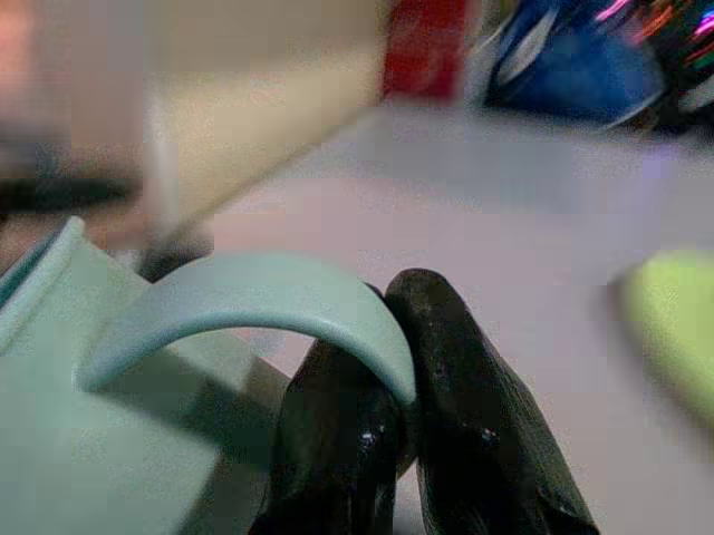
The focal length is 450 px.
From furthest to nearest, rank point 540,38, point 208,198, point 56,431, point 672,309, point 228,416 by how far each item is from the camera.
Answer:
point 540,38 > point 208,198 > point 672,309 > point 228,416 > point 56,431

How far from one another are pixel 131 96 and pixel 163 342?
31.7cm

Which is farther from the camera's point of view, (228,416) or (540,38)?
(540,38)

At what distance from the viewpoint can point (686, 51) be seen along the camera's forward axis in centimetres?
87.5

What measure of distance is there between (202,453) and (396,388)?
1.44 inches

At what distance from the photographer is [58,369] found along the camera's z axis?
0.205 feet

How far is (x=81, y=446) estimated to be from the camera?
0.06m

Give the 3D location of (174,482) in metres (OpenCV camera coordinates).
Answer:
(-0.028, 0.034, 0.069)

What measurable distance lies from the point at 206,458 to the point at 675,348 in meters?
0.25

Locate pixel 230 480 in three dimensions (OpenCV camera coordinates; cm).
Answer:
(-2.2, 3.8, 7.7)

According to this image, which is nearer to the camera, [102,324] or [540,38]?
[102,324]

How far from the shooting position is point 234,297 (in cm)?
6.0

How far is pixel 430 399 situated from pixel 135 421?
0.04 meters

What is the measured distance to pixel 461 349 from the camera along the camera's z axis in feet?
0.21

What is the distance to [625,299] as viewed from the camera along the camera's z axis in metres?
0.30

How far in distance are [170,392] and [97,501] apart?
0.057 feet

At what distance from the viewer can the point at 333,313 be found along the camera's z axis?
0.201 feet

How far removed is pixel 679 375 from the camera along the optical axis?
0.24 metres

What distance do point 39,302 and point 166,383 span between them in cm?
2.3

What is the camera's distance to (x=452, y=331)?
0.07m

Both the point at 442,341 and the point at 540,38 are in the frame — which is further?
the point at 540,38

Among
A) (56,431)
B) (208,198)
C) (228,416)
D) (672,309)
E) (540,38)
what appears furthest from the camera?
(540,38)

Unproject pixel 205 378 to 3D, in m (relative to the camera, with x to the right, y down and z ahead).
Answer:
(-0.028, 0.021, 0.082)
